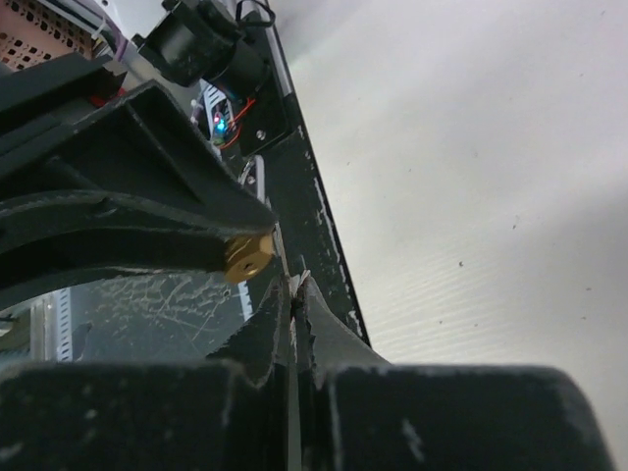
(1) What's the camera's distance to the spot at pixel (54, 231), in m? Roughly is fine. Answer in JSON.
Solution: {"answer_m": 0.13}
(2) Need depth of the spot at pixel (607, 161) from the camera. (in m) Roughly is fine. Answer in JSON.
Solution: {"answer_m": 0.31}
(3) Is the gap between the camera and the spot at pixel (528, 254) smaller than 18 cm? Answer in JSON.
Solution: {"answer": false}
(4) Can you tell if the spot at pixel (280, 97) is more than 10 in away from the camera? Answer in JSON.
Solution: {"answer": true}
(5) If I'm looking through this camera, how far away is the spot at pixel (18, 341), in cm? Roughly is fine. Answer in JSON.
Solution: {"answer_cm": 77}
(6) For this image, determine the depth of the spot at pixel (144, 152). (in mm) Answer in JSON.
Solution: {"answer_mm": 165}
